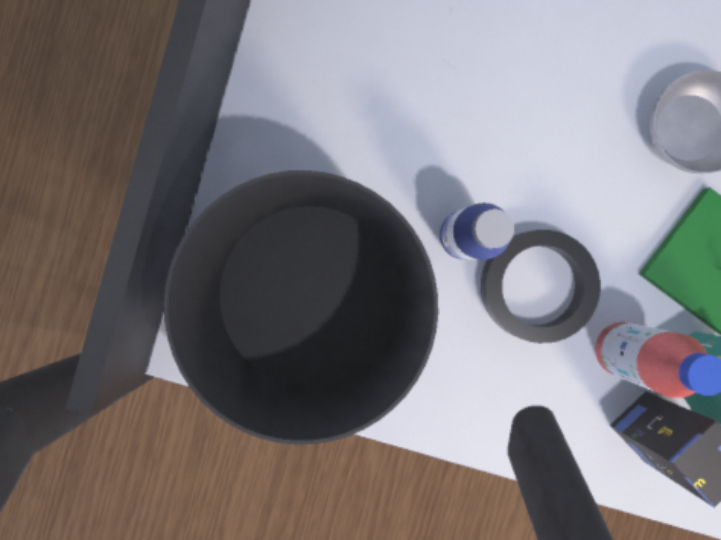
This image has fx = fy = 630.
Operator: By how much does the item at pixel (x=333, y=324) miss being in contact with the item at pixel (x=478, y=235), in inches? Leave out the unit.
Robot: 1.5
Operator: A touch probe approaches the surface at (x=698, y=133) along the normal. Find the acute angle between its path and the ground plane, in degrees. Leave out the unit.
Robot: 90
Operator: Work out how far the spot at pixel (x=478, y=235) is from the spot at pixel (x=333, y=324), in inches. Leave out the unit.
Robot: 7.1
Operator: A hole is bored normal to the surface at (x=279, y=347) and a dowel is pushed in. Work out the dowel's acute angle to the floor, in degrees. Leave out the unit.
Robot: 90
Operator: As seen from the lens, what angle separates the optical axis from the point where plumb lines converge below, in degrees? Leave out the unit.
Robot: 2
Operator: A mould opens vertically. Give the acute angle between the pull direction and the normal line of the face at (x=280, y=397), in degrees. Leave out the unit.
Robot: 84
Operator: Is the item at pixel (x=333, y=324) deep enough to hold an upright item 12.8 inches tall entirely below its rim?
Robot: Nope.
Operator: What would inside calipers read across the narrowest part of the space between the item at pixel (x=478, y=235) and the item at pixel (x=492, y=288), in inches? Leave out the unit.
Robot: 0.3
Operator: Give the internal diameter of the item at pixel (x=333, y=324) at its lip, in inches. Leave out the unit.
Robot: 7.6
